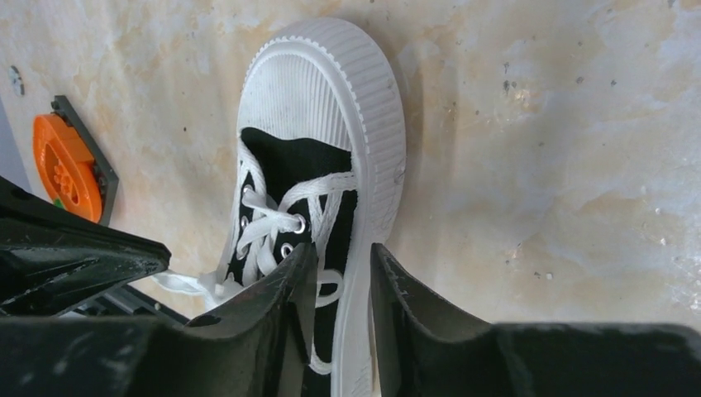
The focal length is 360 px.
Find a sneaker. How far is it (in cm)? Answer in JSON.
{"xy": [320, 130], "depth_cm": 14.5}
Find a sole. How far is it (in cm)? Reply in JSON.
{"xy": [327, 40], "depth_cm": 13.9}
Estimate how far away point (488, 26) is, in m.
0.139
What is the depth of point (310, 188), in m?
0.148
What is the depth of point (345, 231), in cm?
15.0
